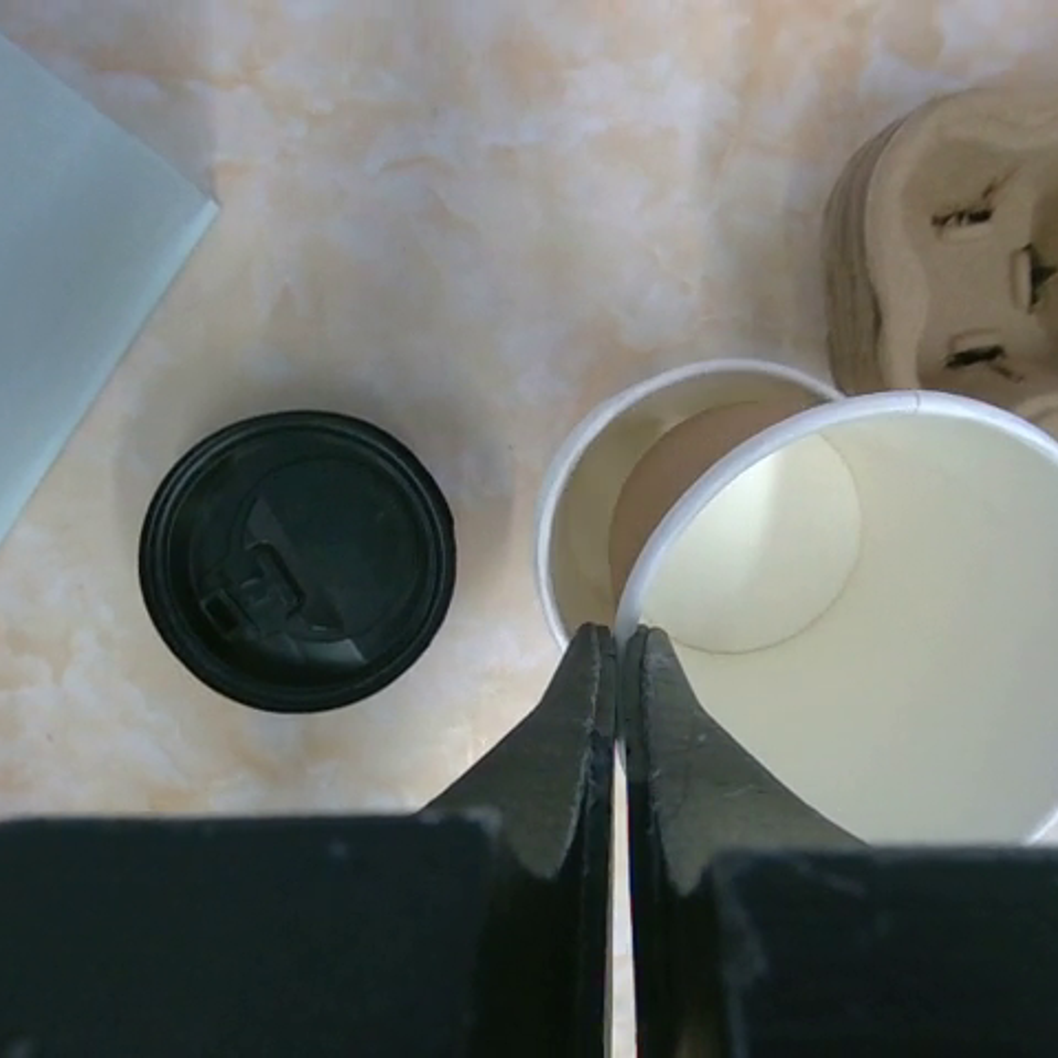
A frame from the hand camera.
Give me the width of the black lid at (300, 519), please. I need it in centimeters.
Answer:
about 9.2 cm
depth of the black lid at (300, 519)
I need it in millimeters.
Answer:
about 301 mm
